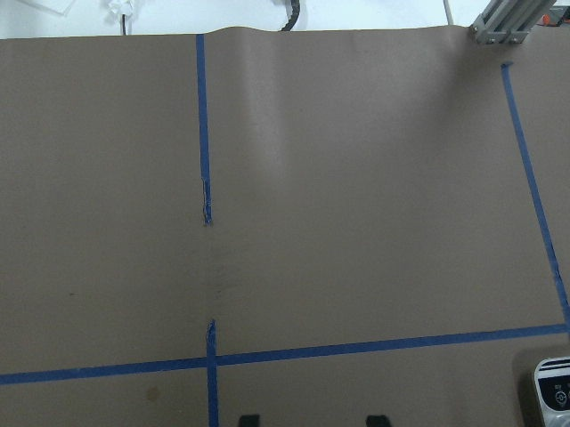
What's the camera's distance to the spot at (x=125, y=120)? 49.7 cm.
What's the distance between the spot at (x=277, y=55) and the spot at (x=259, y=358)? 37.2 cm.
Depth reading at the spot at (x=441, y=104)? 53.3 cm.
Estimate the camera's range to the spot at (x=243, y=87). 51.9 cm.
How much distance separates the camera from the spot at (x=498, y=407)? 43.8 cm.
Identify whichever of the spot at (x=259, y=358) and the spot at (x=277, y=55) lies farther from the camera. The spot at (x=277, y=55).
